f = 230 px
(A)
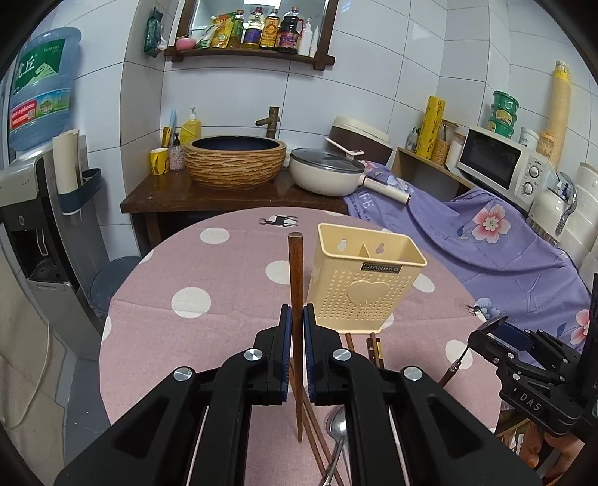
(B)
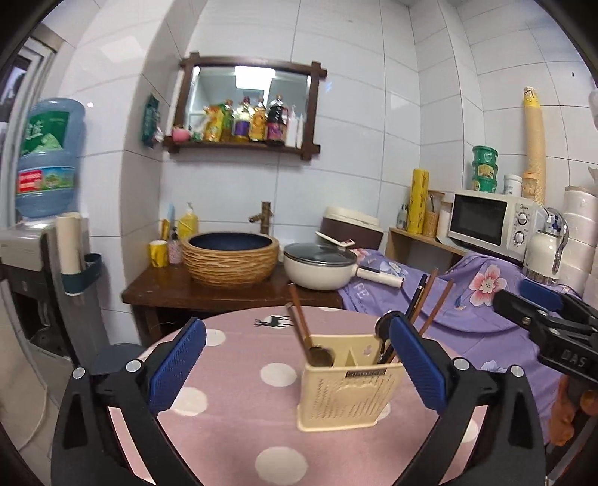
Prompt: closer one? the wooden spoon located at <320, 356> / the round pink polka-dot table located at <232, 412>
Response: wooden spoon

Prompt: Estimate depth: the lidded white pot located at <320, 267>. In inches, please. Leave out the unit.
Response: 30.1

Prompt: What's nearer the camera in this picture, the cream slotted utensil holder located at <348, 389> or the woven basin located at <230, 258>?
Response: cream slotted utensil holder

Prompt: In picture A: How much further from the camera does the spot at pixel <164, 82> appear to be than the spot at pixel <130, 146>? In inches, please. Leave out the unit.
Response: 4.3

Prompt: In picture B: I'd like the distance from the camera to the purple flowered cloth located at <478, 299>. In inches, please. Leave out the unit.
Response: 24.7

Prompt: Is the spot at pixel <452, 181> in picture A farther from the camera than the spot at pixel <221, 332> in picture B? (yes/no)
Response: Yes.

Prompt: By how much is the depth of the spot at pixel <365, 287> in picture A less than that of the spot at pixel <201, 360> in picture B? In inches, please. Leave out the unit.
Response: 5.1

